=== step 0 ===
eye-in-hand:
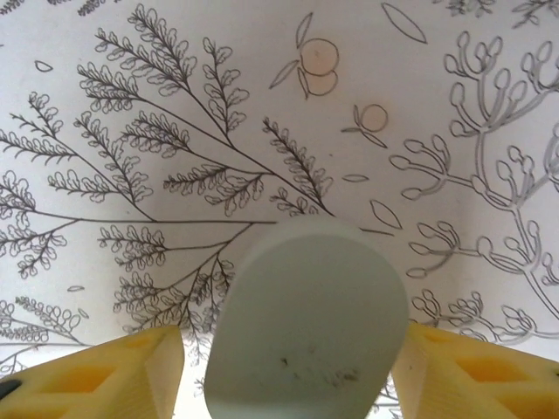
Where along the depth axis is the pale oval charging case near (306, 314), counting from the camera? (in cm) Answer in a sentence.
The camera is 7.0 centimeters from the pale oval charging case near (306, 314).
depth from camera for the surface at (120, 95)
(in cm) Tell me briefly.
Close to 8.6 centimeters.
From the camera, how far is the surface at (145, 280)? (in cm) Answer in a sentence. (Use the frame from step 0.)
It's about 9.8 centimeters away.
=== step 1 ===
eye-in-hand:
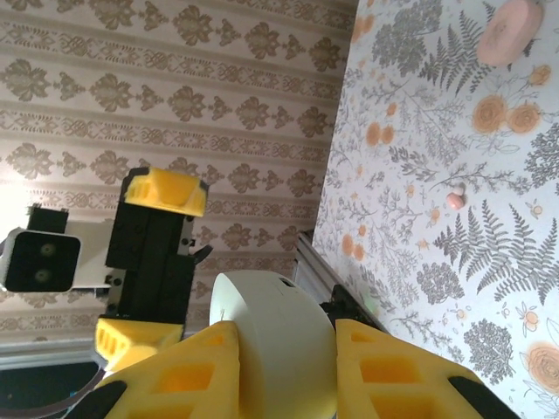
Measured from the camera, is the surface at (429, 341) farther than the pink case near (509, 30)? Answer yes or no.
yes
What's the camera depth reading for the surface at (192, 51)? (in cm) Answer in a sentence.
Its depth is about 64.5 centimeters.
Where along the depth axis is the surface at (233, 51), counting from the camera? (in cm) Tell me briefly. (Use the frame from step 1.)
About 66.6 centimeters from the camera.
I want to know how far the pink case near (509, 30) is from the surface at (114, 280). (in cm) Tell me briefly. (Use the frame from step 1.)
About 41.2 centimeters, straight-line.
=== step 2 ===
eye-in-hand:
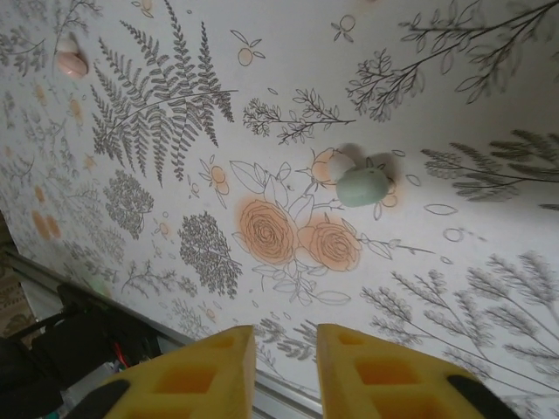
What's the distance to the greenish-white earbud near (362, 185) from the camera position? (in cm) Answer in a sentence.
The greenish-white earbud near (362, 185) sits about 13.3 centimeters away.
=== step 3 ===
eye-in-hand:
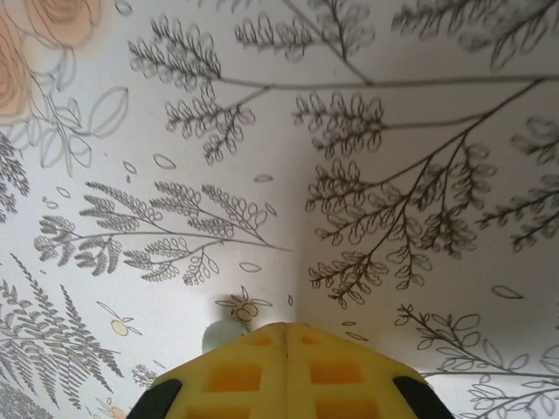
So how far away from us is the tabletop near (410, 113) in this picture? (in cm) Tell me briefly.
Roughly 6.4 centimeters from the viewpoint.
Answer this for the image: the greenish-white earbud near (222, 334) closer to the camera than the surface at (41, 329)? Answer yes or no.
yes
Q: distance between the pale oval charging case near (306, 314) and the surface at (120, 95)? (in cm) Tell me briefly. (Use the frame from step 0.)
Looks like 7.0 centimeters.
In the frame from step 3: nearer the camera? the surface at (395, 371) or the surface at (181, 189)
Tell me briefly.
Looks like the surface at (395, 371).
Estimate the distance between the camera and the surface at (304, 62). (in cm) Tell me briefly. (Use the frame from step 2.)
Somewhere near 14.3 centimeters.
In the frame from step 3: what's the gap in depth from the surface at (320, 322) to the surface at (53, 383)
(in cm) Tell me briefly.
Roughly 9.2 centimeters.
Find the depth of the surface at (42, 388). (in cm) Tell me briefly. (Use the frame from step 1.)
Estimated at 76.7 centimeters.
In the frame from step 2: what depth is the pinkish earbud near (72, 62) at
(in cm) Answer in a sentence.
It's about 23.0 centimeters away.
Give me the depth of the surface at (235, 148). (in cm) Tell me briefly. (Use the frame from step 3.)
Roughly 8.2 centimeters from the viewpoint.
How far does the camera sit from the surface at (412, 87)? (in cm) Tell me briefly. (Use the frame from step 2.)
Approximately 12.2 centimeters.
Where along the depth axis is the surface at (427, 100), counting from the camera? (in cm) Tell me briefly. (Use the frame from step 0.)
Around 8.5 centimeters.
